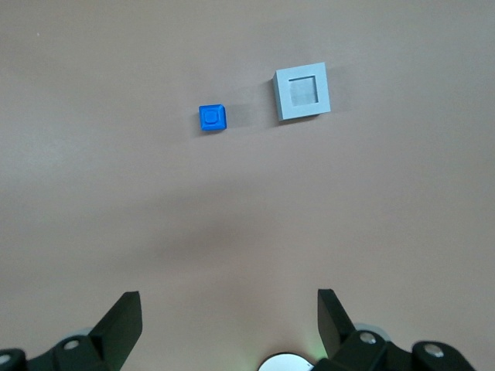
The true width of the small bright blue plastic block near (x=212, y=115) is 4.8 centimetres.
